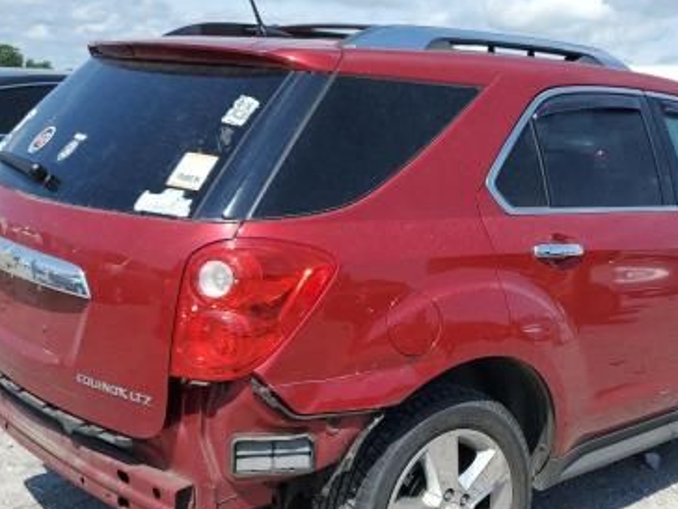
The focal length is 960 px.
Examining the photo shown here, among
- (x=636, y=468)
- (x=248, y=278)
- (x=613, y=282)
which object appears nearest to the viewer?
(x=248, y=278)

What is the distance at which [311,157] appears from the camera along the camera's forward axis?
9.02ft

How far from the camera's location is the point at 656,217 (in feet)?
11.8

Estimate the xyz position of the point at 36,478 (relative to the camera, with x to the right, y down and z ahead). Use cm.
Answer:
(-130, 96, 420)

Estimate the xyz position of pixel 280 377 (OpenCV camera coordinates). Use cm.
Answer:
(-16, 33, 257)

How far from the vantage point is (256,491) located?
271cm

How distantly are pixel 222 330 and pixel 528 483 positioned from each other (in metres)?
1.31

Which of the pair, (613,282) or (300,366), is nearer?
(300,366)

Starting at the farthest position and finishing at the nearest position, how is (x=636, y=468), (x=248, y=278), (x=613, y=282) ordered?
(x=636, y=468)
(x=613, y=282)
(x=248, y=278)

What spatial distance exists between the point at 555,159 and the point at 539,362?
73 cm

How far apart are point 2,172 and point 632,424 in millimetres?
2507

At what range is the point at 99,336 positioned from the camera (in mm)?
2778

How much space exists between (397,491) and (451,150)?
107 cm

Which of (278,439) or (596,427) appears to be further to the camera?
(596,427)

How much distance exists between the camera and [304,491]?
9.42 ft

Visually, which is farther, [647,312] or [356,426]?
[647,312]

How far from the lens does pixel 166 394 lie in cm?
264

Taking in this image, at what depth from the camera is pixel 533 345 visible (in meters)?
3.08

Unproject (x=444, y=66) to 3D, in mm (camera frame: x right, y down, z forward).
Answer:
(341, -604, 3108)

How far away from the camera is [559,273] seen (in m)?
3.18

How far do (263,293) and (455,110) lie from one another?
3.13ft

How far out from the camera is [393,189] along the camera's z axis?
9.37 ft

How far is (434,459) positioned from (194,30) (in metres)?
1.83
